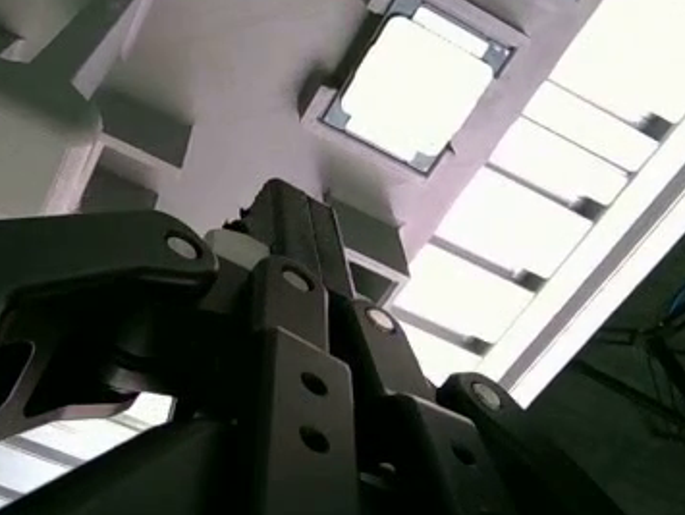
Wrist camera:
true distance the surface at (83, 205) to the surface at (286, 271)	17 centimetres
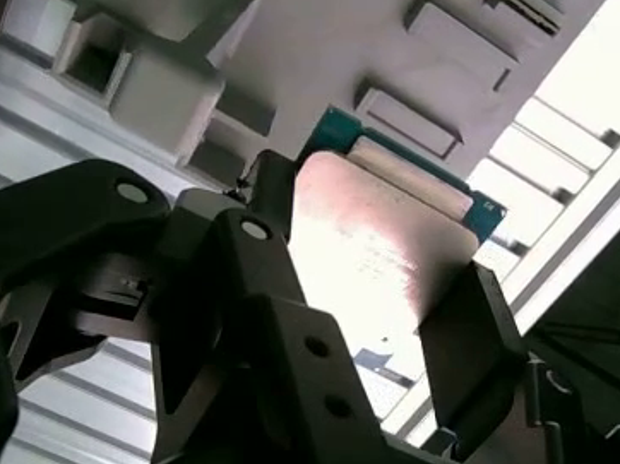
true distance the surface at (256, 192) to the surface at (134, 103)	10 centimetres
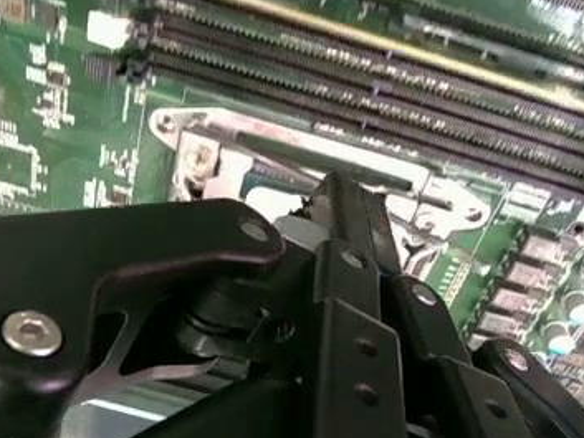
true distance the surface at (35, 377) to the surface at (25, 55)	14 centimetres
